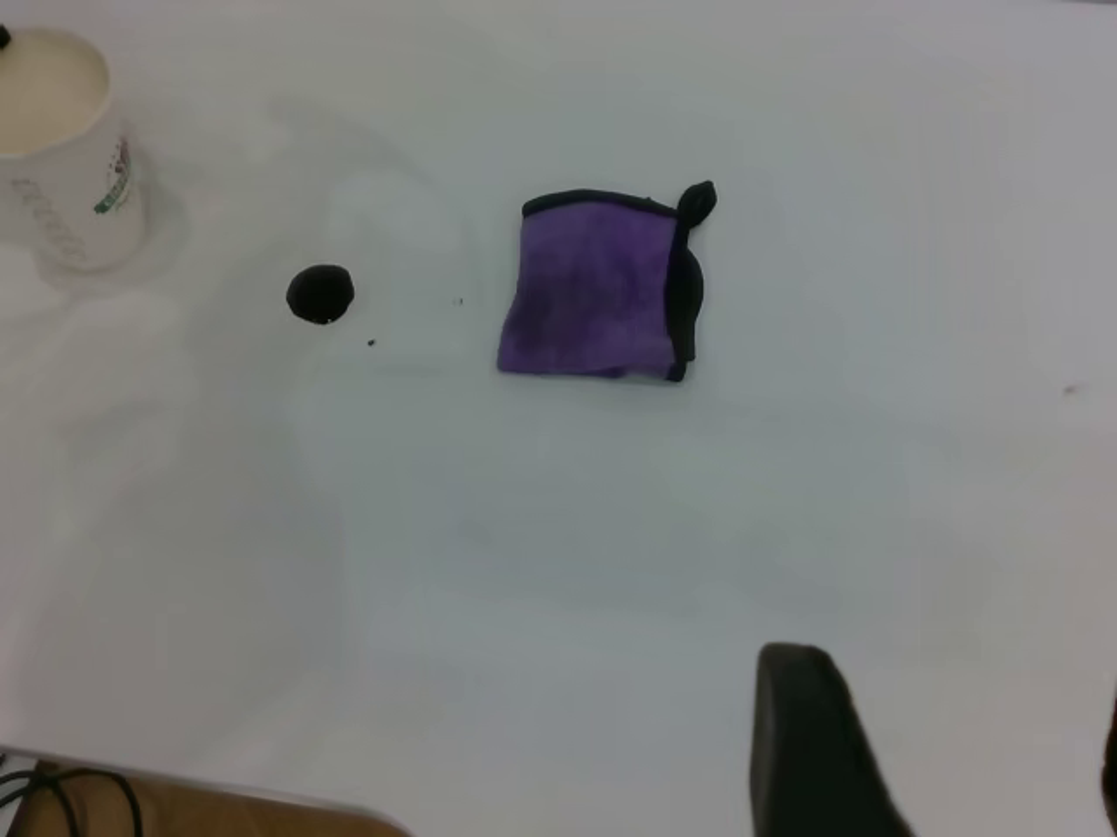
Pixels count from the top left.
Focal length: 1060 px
1. To approach the cup from the side away from the stain, do I come in from the left or right, in the camera view?
Left.
2. In which direction, right or left, would the stain travel across the frame if it were taken away from the middle?
Left.
3. Comparing the rag with the stain, is it an error to call the rag the smaller one?
Yes.
4. Suppose the robot's fingers can barely span the rag. Would they span the stain?
Yes.
5. Would pulling the cup toward the rag mean dragging it to the left in the image?
No.
6. Reading the image from its top edge downward, does the stain come after the cup?
Yes.
